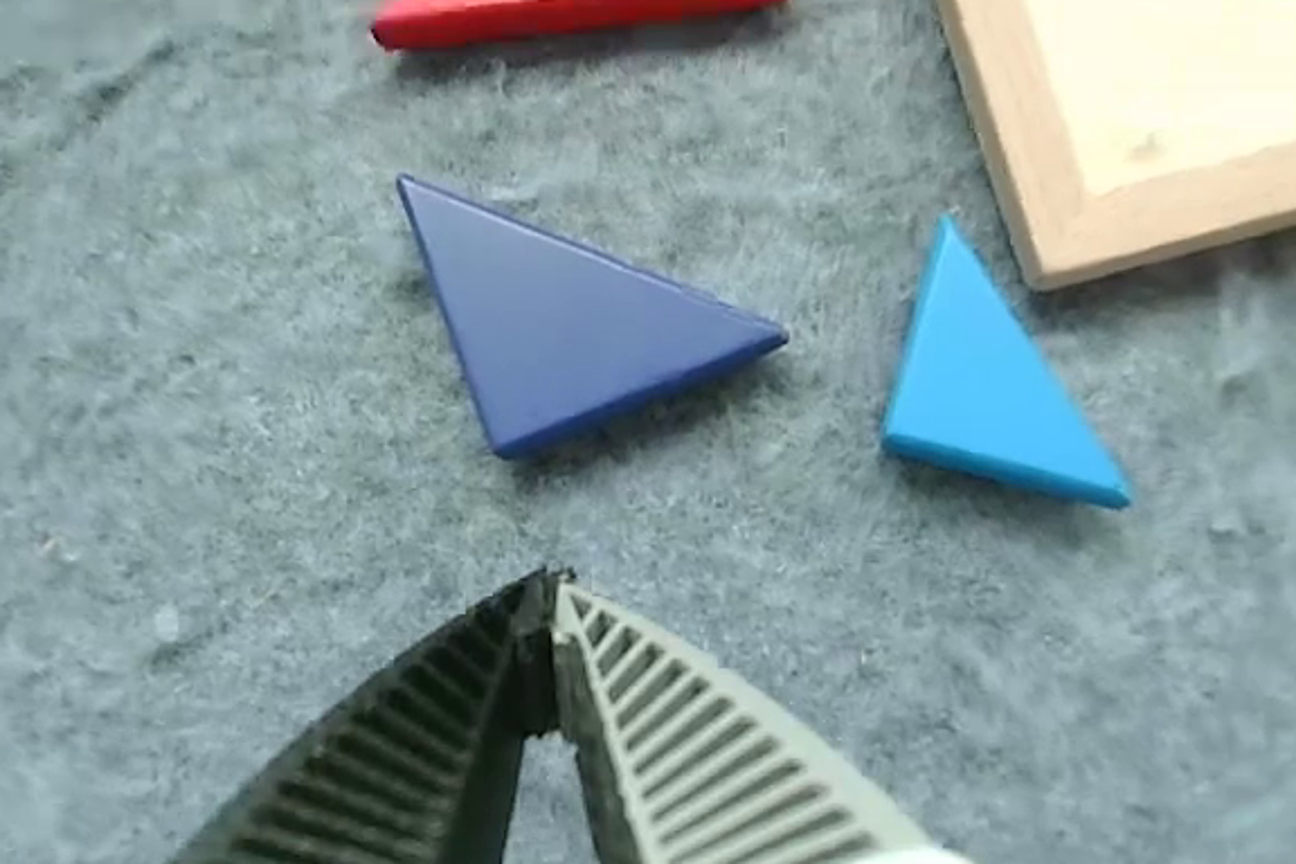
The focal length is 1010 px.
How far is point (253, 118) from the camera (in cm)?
17.5
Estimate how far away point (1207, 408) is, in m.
0.14
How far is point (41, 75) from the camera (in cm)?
18.3
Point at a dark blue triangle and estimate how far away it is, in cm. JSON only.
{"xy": [568, 334], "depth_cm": 15.0}
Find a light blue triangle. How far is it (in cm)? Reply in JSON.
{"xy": [977, 406], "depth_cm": 14.0}
